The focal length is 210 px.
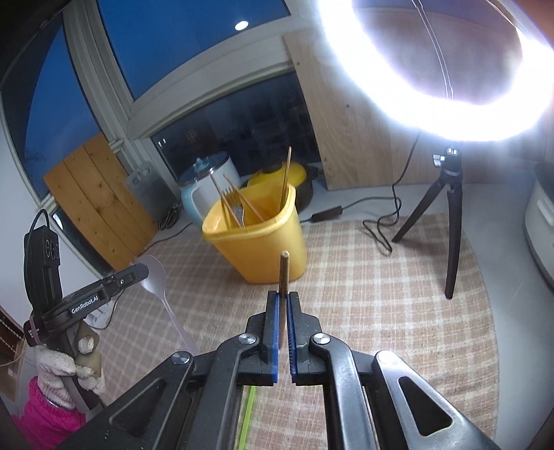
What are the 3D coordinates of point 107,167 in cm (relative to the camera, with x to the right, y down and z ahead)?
(-57.8, -24.8, 51.1)

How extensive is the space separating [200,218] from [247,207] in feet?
0.70

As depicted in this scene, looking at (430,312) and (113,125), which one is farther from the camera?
(113,125)

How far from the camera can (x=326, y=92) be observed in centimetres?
37.4

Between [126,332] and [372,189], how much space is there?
2.344ft

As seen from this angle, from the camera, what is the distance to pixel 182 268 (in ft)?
1.64

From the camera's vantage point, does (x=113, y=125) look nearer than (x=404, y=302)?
No

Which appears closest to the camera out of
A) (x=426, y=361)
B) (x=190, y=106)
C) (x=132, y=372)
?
(x=426, y=361)

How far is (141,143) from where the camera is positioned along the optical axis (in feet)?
2.05

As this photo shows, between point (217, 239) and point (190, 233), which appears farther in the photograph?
point (190, 233)

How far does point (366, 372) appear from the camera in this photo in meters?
0.06

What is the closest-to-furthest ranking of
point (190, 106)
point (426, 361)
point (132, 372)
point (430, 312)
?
point (426, 361)
point (430, 312)
point (132, 372)
point (190, 106)

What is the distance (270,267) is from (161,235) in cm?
53.7

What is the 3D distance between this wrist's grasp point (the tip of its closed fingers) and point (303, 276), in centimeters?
24.6

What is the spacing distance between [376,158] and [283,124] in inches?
11.16

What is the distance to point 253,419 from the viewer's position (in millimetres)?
215

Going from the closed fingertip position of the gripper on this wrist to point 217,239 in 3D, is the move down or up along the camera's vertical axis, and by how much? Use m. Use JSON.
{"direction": "up", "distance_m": 0.039}

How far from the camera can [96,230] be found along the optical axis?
1.597 ft

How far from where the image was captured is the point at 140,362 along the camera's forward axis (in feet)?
1.07

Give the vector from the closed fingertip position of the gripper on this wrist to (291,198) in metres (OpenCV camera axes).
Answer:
(0.017, -0.097, 0.172)

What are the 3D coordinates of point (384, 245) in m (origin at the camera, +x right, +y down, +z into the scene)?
(0.191, 0.008, 0.353)

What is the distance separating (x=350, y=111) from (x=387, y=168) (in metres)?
0.16

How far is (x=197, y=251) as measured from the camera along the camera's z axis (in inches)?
20.78

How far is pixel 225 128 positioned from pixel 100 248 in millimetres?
557

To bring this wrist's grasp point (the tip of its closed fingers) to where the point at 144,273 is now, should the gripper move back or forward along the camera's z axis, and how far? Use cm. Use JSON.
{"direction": "forward", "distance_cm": 8.8}

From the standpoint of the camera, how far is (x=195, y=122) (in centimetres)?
59.1

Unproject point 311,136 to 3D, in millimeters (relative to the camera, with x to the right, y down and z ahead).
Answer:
(94, -303, 561)
